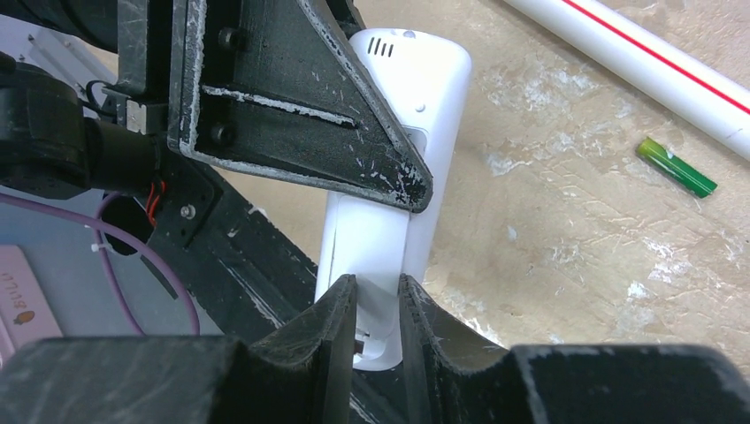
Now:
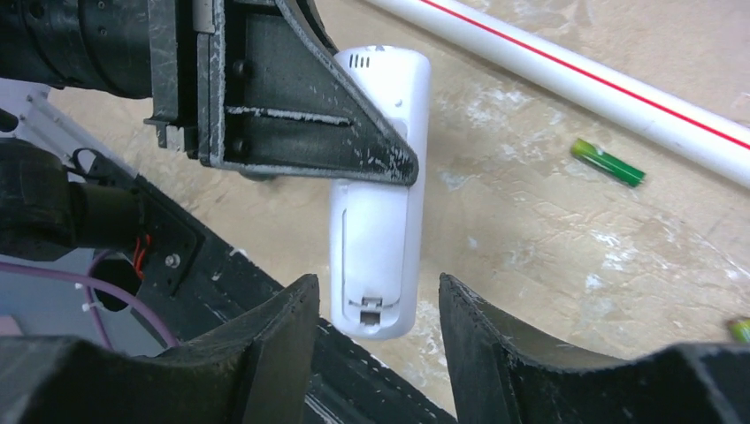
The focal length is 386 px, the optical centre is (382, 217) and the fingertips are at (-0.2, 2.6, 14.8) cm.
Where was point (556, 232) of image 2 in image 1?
[605, 234]
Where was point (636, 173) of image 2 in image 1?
[706, 183]
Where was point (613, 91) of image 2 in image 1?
[699, 89]
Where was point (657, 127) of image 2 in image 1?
[742, 136]
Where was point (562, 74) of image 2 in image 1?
[640, 62]
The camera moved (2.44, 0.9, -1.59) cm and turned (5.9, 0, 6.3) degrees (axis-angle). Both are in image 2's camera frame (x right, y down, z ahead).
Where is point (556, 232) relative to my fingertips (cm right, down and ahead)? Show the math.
Same point in image 1: (605, 234)
Lens distortion: small
With the camera's turn undone = (605, 234) rotated by (-5.9, 0, -6.3) degrees = (609, 249)
Parallax in x = 609 - 556 = 53 px
Pixels from centre = 609 - 382 = 227 px
Depth = (focal length · move right - pixels from centre · move ahead) / parallax = (386 · 2.44 - 227 · (-1.59)) / 53 = (941.84 - (-360.93)) / 53 = 1302.77 / 53 = 24.6 cm
Right of the camera ≈ 11.2 cm
Down from the camera ≈ 1.0 cm
From the fingertips = (right, down, depth) - fingertips = (11.2, 1.0, 24.6) - (-0.2, 2.6, 14.8) = (11.4, -1.6, 9.8) cm
Between the fingers? no
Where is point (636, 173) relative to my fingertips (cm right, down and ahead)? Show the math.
Same point in image 1: (706, 183)
Lens distortion: small
With the camera's turn undone = (706, 183) rotated by (-5.9, 0, -6.3) degrees = (700, 188)
Parallax in x = 700 - 636 = 64 px
Pixels from centre = 700 - 382 = 318 px
Depth = (focal length · move right - pixels from centre · move ahead) / parallax = (386 · 2.44 - 318 · (-1.59)) / 64 = (941.84 - (-505.62)) / 64 = 1447.46 / 64 = 22.6 cm
Right of the camera ≈ 15.1 cm
Down from the camera ≈ -2.6 cm
From the fingertips = (right, down, depth) - fingertips = (15.1, -2.6, 22.6) - (-0.2, 2.6, 14.8) = (15.3, -5.2, 7.8) cm
Between the fingers? no
